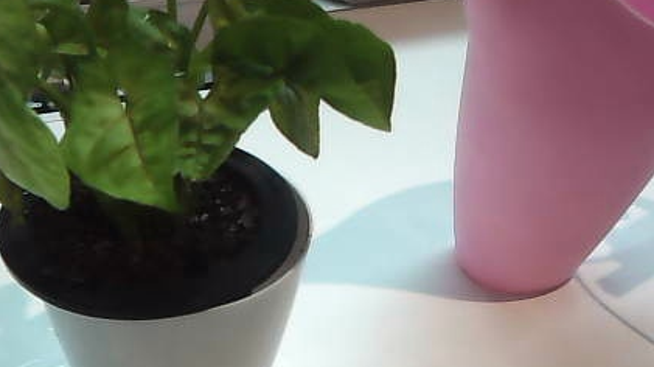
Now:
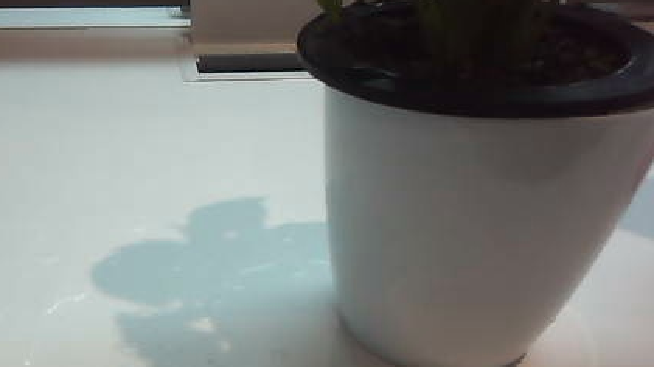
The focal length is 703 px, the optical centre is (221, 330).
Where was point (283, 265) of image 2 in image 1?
[45, 359]
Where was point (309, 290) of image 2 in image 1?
out of view
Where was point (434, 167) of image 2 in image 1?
[121, 343]
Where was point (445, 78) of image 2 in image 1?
[120, 264]
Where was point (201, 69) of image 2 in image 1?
out of view
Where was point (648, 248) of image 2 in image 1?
[348, 284]
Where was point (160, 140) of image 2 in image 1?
out of view
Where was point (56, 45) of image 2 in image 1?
out of view
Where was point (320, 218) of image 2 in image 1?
hidden
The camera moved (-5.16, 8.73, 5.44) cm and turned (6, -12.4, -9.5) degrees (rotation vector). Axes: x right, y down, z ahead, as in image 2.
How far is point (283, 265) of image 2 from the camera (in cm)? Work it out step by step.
In image 1: (45, 359)
Lens distortion: small
Corrected for the turn = (45, 359) rotated by (-6, 12.4, 9.5) degrees = (191, 415)
Parallax in y = 415 - 265 = 150 px
Pixels from centre = 415 - 330 = 85 px
Depth = (focal length * move down - pixels from centre * move ahead) / parallax = (703 * 8.73 - 85 * 5.44) / 150 = (6137.19 - 462.4) / 150 = 5674.79 / 150 = 37.8 cm
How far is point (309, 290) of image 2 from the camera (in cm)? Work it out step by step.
In image 1: out of view, so can't triangulate
Estimated depth ≈ 36.1 cm
